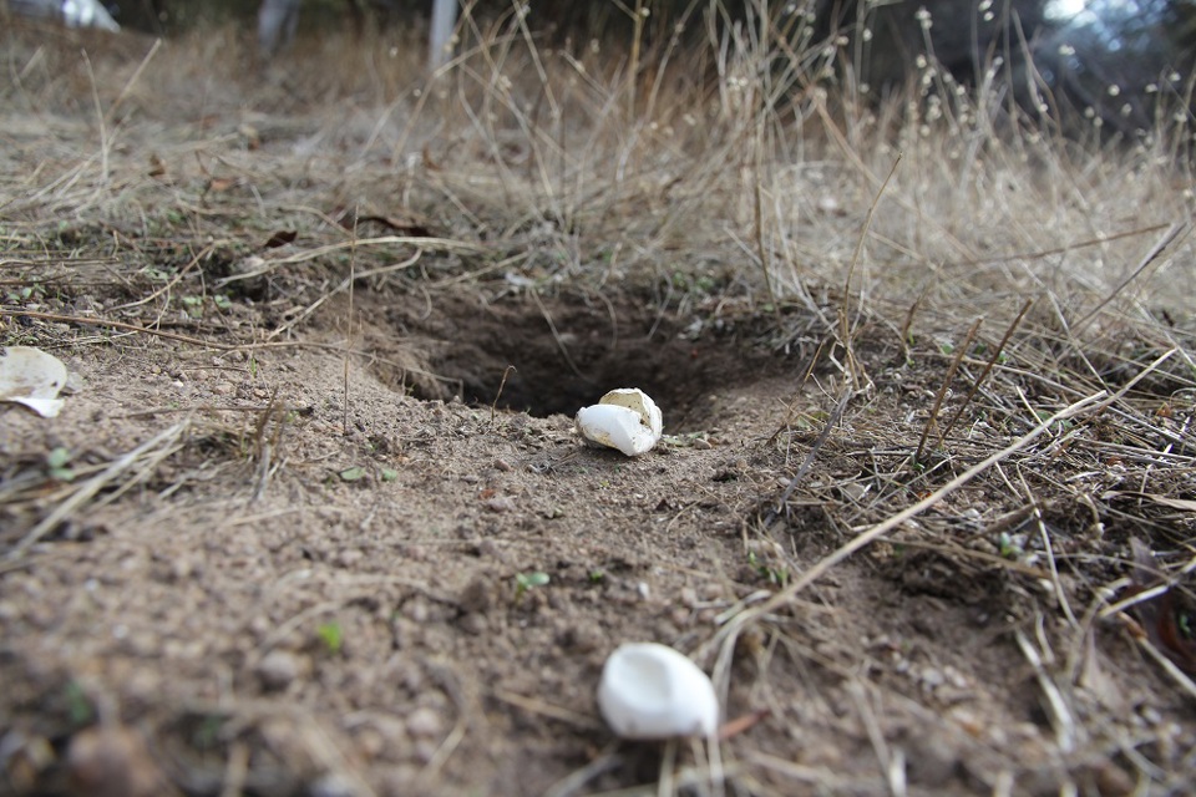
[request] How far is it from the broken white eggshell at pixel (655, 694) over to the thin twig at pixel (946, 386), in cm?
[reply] About 14.8cm apart.
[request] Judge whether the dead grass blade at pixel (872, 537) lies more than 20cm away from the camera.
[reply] yes
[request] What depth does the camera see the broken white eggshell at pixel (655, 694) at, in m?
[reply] 0.203m from the camera.
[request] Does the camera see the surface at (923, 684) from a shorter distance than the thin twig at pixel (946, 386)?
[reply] yes
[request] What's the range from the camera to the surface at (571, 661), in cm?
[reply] 22.3cm or so.
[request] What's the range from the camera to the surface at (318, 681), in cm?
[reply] About 20.3cm from the camera.
